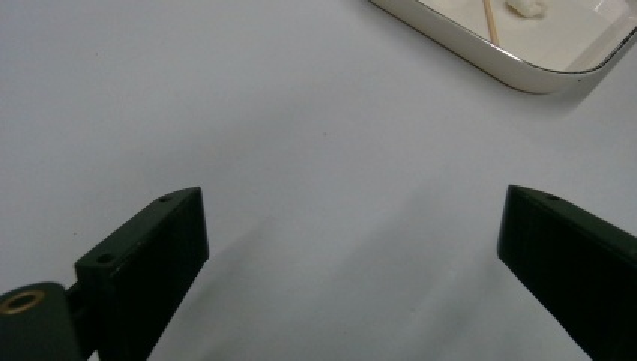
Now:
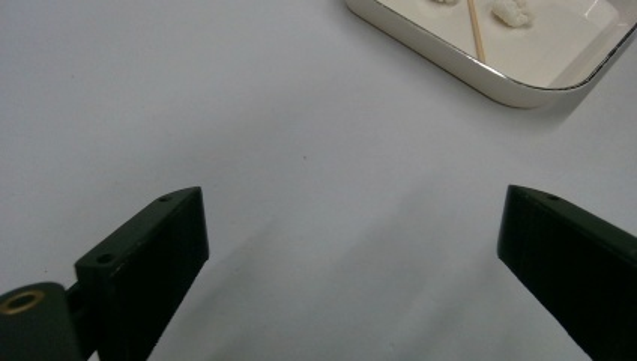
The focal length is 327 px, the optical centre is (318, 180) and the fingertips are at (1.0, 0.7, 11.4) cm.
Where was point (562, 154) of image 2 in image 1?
[577, 137]
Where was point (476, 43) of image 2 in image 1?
[491, 31]
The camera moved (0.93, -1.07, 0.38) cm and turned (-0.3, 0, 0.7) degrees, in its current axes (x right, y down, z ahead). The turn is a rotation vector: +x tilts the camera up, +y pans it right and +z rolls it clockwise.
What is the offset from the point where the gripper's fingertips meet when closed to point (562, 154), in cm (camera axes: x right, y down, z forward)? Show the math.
Match in image 1: (577, 137)
Lens distortion: small
With the camera's turn undone = (577, 137) rotated by (0.3, 0, -0.7) degrees = (577, 132)
Shift in y = 132 - 154 = -22 px
Pixels from centre = 132 - 180 = -48 px
Depth = (focal length × move down - pixels from centre × move ahead) / shift = (327 × (-1.07) - (-48) × 0.38) / (-22) = (-349.89 - (-18.24)) / (-22) = -331.65 / (-22) = 15.1 cm
Right of the camera = (x - centre x) × depth / focal length = (562 - 318) × 15.1 / 327 = 11.3 cm
Down from the camera = (y - centre y) × depth / focal length = (154 - 180) × 15.1 / 327 = -1.2 cm
Offset = (right, down, depth) - fingertips = (11.3, -1.2, 15.1) - (1.0, 0.7, 11.4) = (10.3, -1.9, 3.7) cm
Between the fingers? no
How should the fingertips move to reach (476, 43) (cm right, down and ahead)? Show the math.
Match in image 1: (491, 31)
Lens distortion: small
With the camera's turn undone = (491, 31) rotated by (0.3, 0, -0.7) degrees = (490, 27)
Shift in y = 27 - 43 = -16 px
Pixels from centre = 27 - 180 = -153 px
Depth = (focal length × move down - pixels from centre × move ahead) / shift = (327 × (-1.07) - (-153) × 0.38) / (-16) = (-349.89 - (-58.14)) / (-16) = -291.75 / (-16) = 18.2 cm
Right of the camera = (x - centre x) × depth / focal length = (476 - 318) × 18.2 / 327 = 8.8 cm
Down from the camera = (y - centre y) × depth / focal length = (43 - 180) × 18.2 / 327 = -7.6 cm
Offset = (right, down, depth) - fingertips = (8.8, -7.6, 18.2) - (1.0, 0.7, 11.4) = (7.8, -8.3, 6.8) cm
Between the fingers? no
